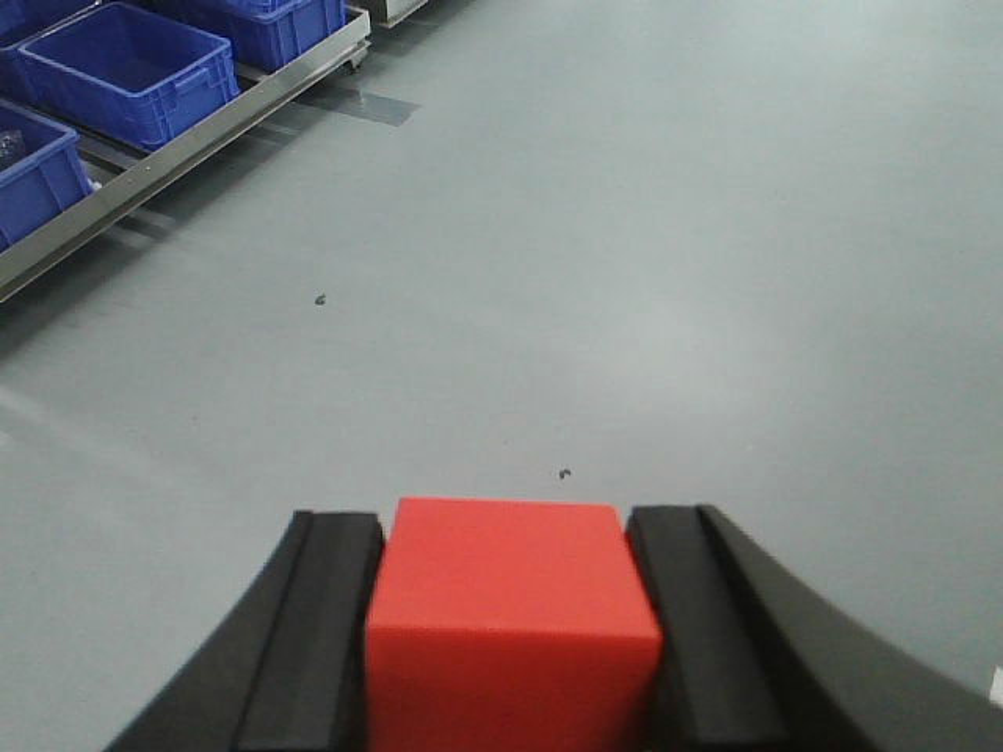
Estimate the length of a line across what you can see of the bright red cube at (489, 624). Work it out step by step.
Physical size ≈ 3.5 cm
Edges: (367, 624), (659, 624)
Size in the image = 659 - 367 = 292 px
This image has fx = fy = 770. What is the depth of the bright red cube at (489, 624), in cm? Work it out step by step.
Distance = focal length × physical size / size in the image = 770 × 3.5 / 292 = 9.2 cm
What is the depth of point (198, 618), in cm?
120.1
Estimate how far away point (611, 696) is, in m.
0.10
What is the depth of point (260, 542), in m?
1.28
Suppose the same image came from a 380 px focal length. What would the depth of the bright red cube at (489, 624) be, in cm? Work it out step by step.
Distance = focal length × physical size / size in the image = 380 × 3.5 / 292 = 4.6 cm
